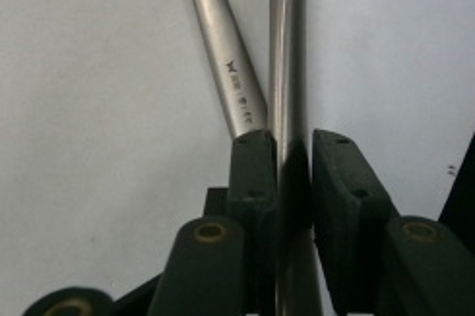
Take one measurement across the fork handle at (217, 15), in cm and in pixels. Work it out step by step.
Real span: about 1.0 cm
Endpoints: (200, 21), (232, 11)
Apparent span = sqrt((232 - 200)^2 + (21 - 11)^2) = 34 px
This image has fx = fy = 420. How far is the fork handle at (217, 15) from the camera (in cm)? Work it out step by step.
Distance = focal length * real span / apparent span = 420 * 1.0 / 34 = 12.4 cm
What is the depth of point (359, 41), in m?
0.131
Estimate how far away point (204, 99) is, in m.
0.128
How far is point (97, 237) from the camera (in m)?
0.123
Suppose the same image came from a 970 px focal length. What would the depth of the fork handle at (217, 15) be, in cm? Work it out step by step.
Distance = focal length * real span / apparent span = 970 * 1.0 / 34 = 28.5 cm
